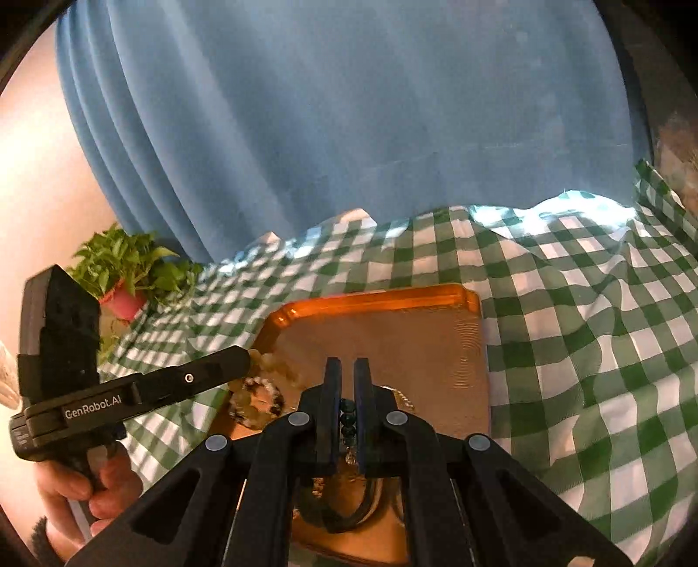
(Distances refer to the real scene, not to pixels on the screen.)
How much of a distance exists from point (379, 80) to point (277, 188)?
26.4 centimetres

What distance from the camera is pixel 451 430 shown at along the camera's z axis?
16.6cm

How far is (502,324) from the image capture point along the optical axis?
213 millimetres

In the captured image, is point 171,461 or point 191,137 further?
point 191,137

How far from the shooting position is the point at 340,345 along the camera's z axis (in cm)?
27.9

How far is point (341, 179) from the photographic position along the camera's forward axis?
0.442m

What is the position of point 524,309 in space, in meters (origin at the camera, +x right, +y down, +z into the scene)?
(0.165, 0.013, 0.212)

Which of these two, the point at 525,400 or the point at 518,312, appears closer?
the point at 525,400

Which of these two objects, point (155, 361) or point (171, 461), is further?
point (155, 361)

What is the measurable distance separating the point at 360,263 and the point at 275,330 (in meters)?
0.150

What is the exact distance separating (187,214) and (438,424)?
61.1cm

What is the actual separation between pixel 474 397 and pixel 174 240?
0.730 metres

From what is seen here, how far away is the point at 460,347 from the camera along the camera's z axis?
218 mm

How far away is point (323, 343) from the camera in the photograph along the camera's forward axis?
289 millimetres

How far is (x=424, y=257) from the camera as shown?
331 mm

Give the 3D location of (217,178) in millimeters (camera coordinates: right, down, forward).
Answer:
(-282, -253, 488)

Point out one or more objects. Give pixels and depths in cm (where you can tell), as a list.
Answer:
- potted plant (127, 271): 47.9 cm
- dark green bead bracelet (348, 418)
- pearl-and-dark bracelet (258, 399)
- blue curtain (349, 131): 32.3 cm
- green checked cloth (589, 349)
- tray (371, 301): 29.8 cm

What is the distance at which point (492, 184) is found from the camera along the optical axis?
30.7 centimetres
